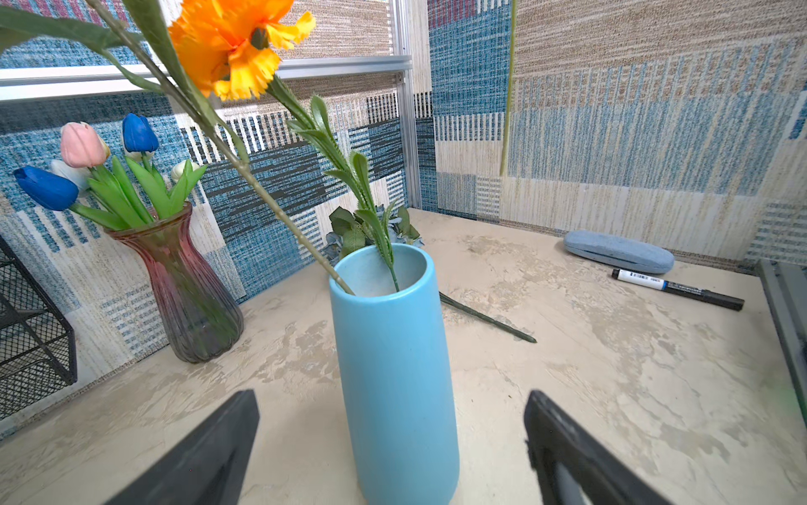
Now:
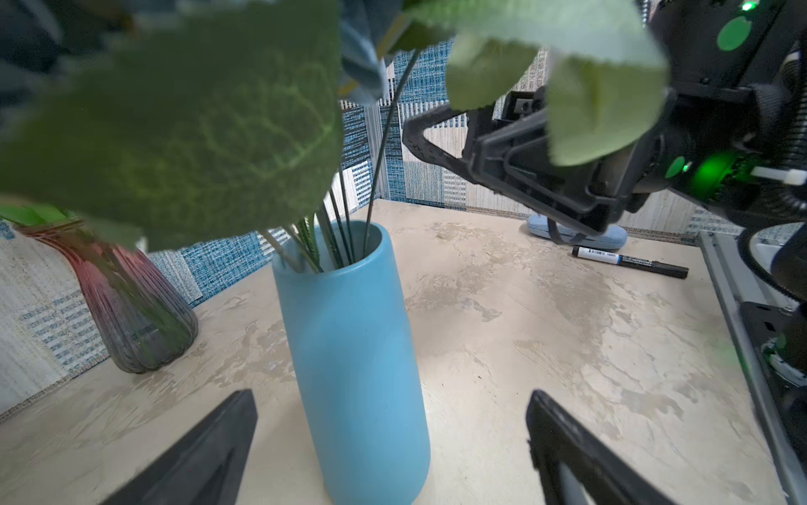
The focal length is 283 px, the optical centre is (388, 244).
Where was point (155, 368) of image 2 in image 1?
[207, 359]
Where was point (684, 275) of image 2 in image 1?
[738, 307]
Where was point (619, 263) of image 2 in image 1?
[664, 289]
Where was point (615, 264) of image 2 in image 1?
[660, 290]
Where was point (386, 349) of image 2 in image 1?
[427, 367]
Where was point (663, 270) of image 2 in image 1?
[715, 300]
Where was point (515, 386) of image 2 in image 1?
hidden
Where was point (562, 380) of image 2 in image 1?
[596, 408]
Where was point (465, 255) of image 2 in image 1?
[497, 270]
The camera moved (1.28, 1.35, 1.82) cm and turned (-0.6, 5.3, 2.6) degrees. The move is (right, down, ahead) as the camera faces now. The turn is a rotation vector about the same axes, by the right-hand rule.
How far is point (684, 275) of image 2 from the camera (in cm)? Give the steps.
In image 1: (738, 307)
Lens distortion: small
Without the rotation = (738, 307) rotated by (0.6, -5.3, -2.6) degrees = (680, 284)
Shift in y = 284 − 275 = 9 px, too small to triangulate
Depth by eye ≈ 41.9 cm
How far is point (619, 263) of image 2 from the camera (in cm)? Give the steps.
In image 1: (664, 289)
Lens distortion: small
Without the rotation = (664, 289) rotated by (0.6, -5.3, -2.6) degrees = (618, 272)
Shift in y = 272 − 263 = 9 px, too small to triangulate
Depth by eye ≈ 46.3 cm
